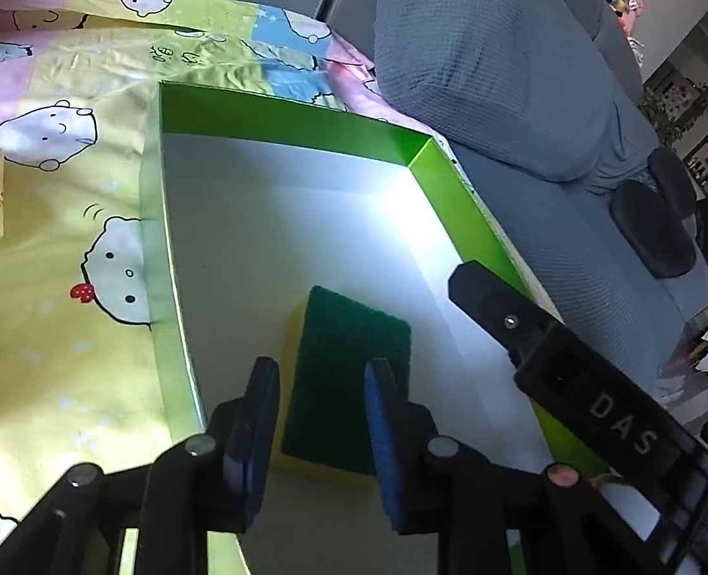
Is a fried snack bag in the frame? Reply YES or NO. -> NO
